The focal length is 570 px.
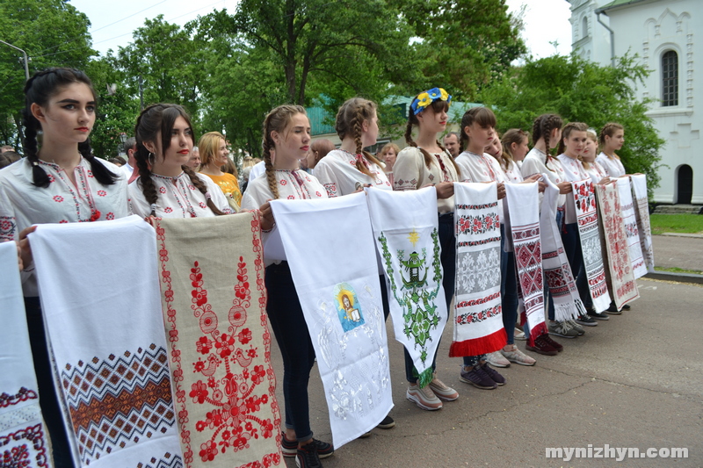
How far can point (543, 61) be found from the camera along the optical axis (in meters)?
15.7

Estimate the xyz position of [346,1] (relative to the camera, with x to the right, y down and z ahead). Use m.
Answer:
(-0.18, -8.71, 21.19)

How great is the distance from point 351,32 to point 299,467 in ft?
68.9

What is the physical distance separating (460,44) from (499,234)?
29101mm

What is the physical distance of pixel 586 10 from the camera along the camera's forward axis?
94.2ft

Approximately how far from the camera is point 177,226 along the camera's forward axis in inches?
97.9

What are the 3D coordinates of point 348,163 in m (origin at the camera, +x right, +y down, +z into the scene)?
(-0.02, -0.47, 3.78)

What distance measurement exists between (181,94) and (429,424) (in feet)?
120

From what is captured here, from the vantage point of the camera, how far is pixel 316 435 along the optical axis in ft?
11.9

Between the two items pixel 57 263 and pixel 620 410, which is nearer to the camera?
pixel 57 263

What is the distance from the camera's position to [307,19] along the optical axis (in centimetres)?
2214

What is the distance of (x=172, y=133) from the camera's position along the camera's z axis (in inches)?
107

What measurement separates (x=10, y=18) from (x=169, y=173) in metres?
36.0

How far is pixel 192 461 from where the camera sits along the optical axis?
8.01 feet

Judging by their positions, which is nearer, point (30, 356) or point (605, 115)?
point (30, 356)

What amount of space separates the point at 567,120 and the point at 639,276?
9702mm

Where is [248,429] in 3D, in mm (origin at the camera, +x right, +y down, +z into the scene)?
(-477, 906, 2619)

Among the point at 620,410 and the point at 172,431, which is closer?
the point at 172,431

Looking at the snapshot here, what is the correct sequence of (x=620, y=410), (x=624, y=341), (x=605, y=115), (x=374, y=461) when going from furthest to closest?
(x=605, y=115) > (x=624, y=341) > (x=620, y=410) > (x=374, y=461)

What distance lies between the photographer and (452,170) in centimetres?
412

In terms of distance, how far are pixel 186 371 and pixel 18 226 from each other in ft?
2.96

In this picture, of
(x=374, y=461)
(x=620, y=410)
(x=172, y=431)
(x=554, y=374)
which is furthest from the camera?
(x=554, y=374)

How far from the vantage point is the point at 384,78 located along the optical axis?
965 inches
